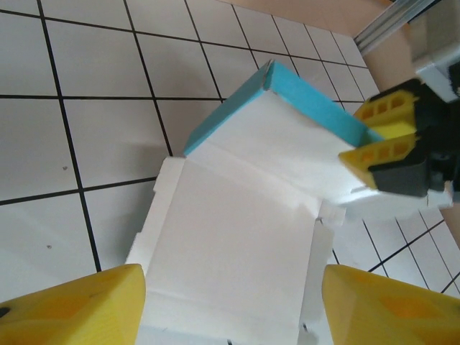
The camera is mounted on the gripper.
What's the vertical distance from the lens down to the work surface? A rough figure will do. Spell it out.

Twenty-eight centimetres

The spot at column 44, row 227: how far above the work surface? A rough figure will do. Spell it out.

Zero centimetres

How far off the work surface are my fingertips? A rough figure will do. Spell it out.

Twenty centimetres

